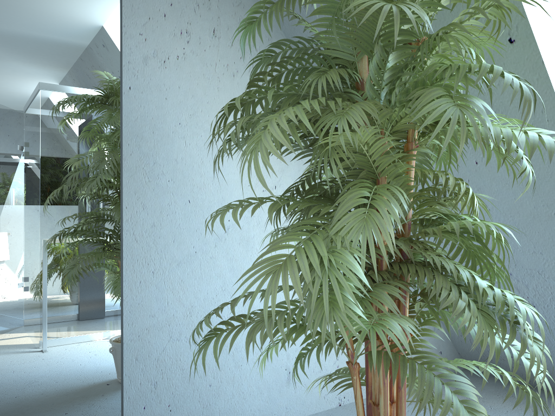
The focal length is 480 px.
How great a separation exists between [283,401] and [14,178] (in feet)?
5.14

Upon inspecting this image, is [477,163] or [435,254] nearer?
[435,254]

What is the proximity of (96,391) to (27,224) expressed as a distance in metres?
0.70

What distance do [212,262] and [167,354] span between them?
43 cm

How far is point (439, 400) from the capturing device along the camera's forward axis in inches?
39.8

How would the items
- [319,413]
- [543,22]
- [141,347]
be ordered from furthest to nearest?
1. [319,413]
2. [141,347]
3. [543,22]

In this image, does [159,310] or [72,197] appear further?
[159,310]

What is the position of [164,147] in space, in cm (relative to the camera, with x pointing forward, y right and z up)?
(205, -48, 26)

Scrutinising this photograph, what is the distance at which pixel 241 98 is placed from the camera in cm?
113

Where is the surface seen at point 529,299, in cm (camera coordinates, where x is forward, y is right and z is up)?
(238, 125, -45)

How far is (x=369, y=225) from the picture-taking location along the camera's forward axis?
3.18ft

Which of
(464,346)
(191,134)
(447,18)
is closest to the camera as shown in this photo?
(447,18)

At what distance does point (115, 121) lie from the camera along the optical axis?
1.95m

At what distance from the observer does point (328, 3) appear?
1.18m

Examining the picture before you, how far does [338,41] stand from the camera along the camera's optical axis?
46.5 inches

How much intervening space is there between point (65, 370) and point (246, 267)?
856mm

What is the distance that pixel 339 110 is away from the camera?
111cm

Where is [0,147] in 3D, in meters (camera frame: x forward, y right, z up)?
(1.72, -0.99, 0.22)

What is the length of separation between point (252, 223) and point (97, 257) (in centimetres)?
72

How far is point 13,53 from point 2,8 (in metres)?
0.16

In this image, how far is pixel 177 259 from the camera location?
2067 millimetres

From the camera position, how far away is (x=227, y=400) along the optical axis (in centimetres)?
218
